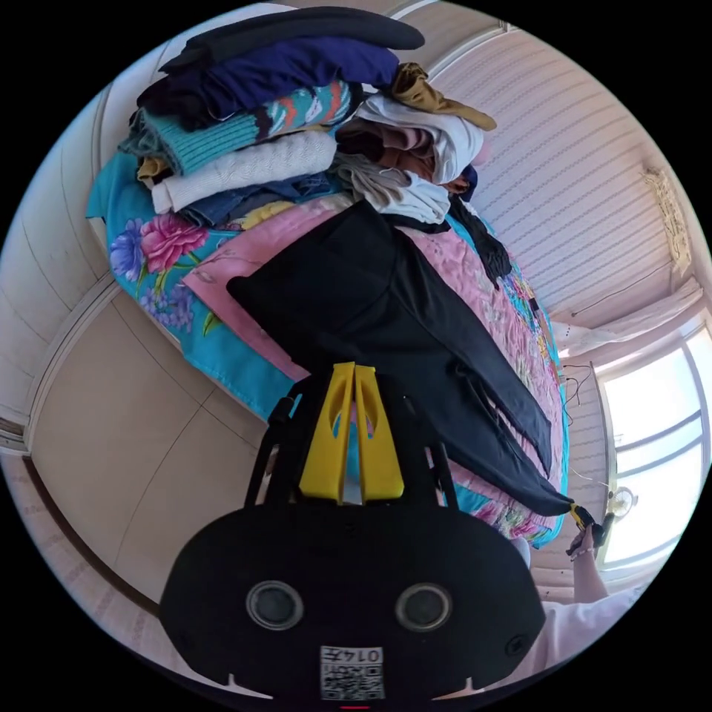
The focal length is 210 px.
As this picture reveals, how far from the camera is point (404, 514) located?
0.158ft

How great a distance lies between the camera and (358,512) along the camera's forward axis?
4.9 cm

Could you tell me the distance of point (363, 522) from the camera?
0.152 feet

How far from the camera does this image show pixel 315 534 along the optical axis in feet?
0.142

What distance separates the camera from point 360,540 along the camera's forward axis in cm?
4.2

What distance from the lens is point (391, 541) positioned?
4.2cm
